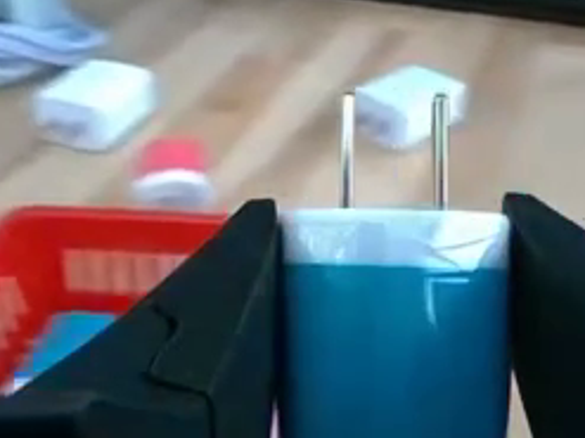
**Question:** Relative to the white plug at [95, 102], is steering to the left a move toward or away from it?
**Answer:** toward

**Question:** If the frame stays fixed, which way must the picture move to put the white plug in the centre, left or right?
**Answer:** right

